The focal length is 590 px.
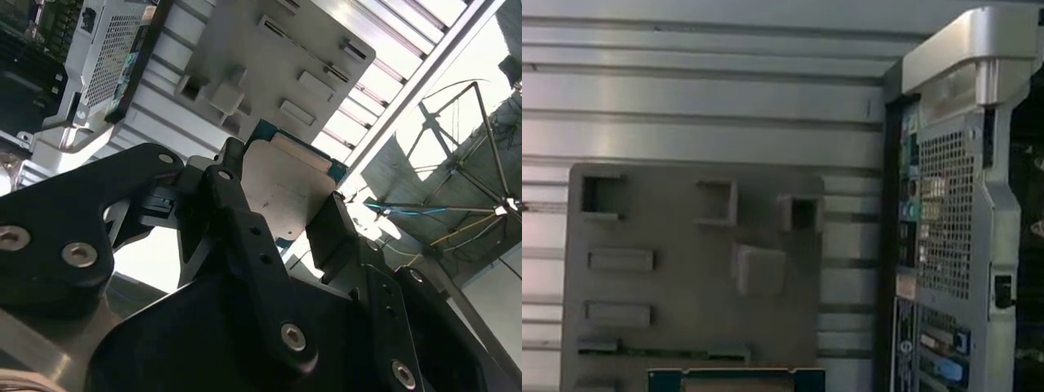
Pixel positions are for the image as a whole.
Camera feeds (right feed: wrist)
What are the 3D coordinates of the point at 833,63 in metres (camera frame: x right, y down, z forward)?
(0.042, -0.115, 0.527)

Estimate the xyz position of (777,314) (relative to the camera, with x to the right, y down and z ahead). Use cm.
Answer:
(-0.6, 10.1, 50.5)

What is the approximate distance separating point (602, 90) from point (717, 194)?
13.3cm

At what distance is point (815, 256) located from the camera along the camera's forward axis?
1.683 feet

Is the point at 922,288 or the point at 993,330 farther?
the point at 922,288

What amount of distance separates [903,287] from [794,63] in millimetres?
211

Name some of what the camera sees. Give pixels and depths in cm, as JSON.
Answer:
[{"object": "grey fixture plate", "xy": [689, 284], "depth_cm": 49.3}]

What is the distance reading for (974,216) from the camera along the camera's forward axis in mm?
386

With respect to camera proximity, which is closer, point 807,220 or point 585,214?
point 585,214

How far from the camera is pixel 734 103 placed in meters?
0.511

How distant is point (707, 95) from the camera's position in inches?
19.96

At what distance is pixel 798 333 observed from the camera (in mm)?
508

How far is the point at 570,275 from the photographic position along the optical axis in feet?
1.559

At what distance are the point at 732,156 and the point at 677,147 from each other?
48 mm

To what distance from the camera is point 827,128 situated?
0.524 metres

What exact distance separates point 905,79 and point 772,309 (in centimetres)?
21.5

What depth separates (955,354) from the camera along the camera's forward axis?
399 millimetres

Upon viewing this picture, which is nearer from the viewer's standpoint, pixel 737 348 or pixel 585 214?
pixel 585 214
